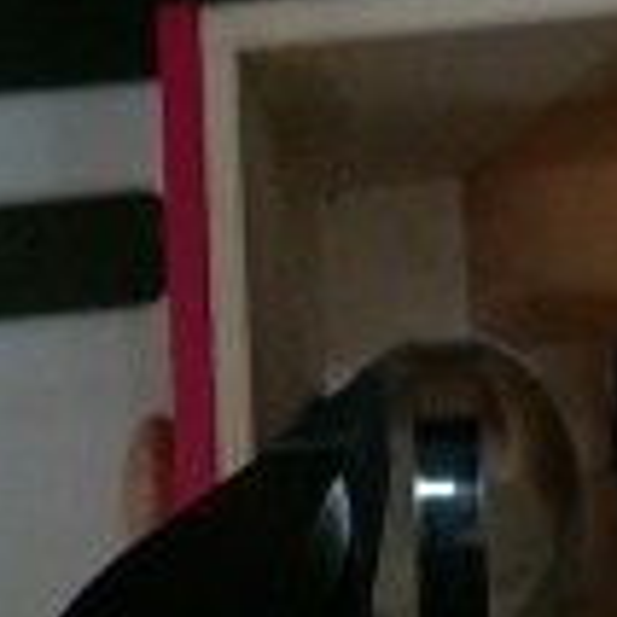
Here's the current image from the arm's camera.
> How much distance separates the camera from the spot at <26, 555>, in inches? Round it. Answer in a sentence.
The distance between the lens and the spot at <26, 555> is 9 inches.
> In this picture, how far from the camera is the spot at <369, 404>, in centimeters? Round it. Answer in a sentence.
The spot at <369, 404> sits 13 centimeters from the camera.
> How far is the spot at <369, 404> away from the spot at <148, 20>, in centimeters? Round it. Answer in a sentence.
The 3D distance between the spot at <369, 404> and the spot at <148, 20> comes to 14 centimeters.
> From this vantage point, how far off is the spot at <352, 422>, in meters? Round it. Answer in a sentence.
In camera coordinates, the spot at <352, 422> has a depth of 0.12 meters.
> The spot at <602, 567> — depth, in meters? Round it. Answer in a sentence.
Measured from the camera, the spot at <602, 567> is 0.21 meters away.
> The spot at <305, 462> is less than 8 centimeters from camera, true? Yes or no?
No
